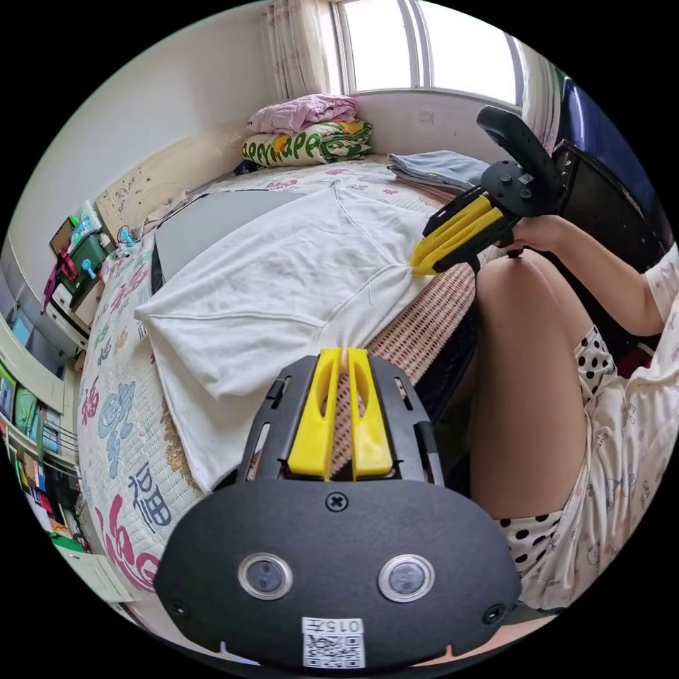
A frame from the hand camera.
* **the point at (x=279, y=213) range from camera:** 363mm
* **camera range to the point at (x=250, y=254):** 298mm
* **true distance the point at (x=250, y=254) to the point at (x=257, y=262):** 33mm
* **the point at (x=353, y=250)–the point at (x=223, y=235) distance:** 391mm
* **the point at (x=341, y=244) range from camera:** 284mm
